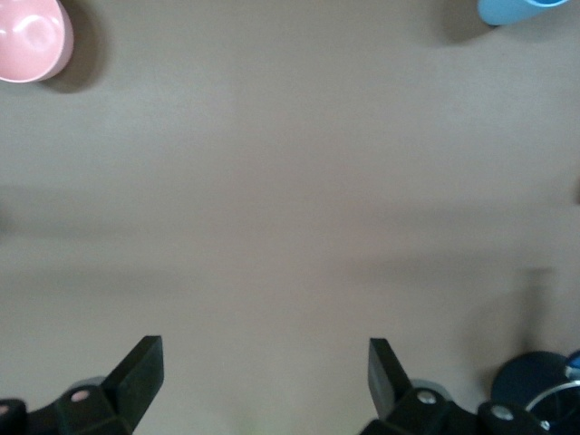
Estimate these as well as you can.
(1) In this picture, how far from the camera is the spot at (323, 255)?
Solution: 54.5 centimeters
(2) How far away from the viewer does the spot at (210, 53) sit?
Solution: 48.1 centimeters
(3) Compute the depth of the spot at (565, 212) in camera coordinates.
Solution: 52.5 centimeters
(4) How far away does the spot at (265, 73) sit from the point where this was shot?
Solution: 48.6 centimeters
